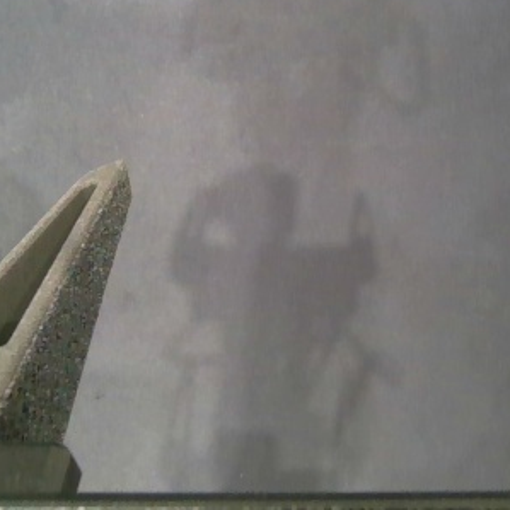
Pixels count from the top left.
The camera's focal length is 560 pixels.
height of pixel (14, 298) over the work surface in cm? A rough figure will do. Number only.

27

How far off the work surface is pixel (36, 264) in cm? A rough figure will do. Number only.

26

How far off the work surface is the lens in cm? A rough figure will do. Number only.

36

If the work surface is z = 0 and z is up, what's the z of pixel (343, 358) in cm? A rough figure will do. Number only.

0

